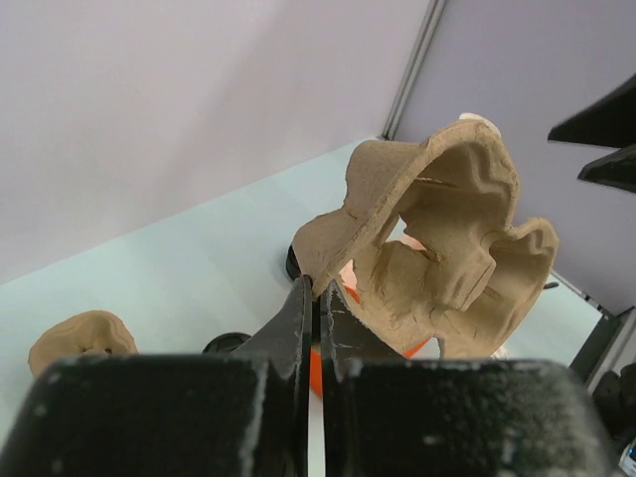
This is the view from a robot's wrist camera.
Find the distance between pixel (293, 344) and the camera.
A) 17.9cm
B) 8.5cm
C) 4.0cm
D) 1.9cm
B) 8.5cm
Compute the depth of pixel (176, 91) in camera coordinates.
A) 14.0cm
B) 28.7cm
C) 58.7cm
C) 58.7cm
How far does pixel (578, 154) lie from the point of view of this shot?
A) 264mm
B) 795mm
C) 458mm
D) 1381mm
B) 795mm
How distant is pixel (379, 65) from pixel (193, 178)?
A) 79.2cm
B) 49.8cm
B) 49.8cm
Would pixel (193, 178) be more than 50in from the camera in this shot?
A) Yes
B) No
B) No
